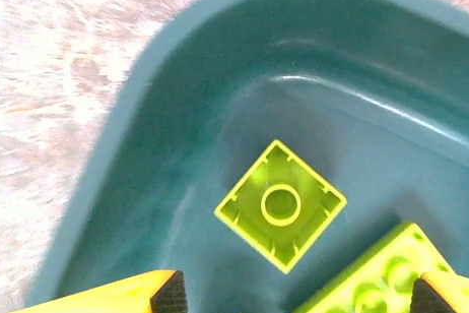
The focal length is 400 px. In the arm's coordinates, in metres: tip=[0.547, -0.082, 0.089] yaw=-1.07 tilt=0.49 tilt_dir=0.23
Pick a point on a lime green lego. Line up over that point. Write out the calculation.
Lime green lego: pixel (281, 204)
Spot straight below the gripper: (283, 249)
Error right in the image ~ 0.000 m
Error up in the image ~ 0.014 m
Image right, in the arm's axes = (cos(yaw), sin(yaw)) = (cos(-1.07), sin(-1.07)) = (0.480, -0.877)
Image up, in the arm's axes = (-sin(yaw), cos(yaw)) = (0.877, 0.480)
Move = error right * image right + error up * image up = 0.000 * (0.480, -0.877) + 0.014 * (0.877, 0.480) = (0.012, 0.007) m
New position = tip + move = (0.547, -0.082) + (0.012, 0.007) = (0.559, -0.075) m
Length of the move = sqrt(0.012**2 + 0.007**2) = 0.014 m
Already lined up (within 0.02 m)? 0.014 < 0.02, so yes
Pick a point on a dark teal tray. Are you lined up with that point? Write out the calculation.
Dark teal tray: pixel (446, 123)
Spot straight below the gripper: (283, 249)
Error right in the image ~ 0.064 m
Error up in the image ~ 0.042 m
Image right, in the arm's axes = (cos(yaw), sin(yaw)) = (cos(-1.07), sin(-1.07)) = (0.480, -0.877)
Image up, in the arm's axes = (-sin(yaw), cos(yaw)) = (0.877, 0.480)
Move = error right * image right + error up * image up = 0.064 * (0.480, -0.877) + 0.042 * (0.877, 0.480) = (0.068, -0.036) m
New position = tip + move = (0.547, -0.082) + (0.068, -0.036) = (0.615, -0.118) m
Length of the move = sqrt(0.068**2 + (-0.036)**2) = 0.077 m
Lined up (within 0.02 m)? 0.077 >= 0.02, so no
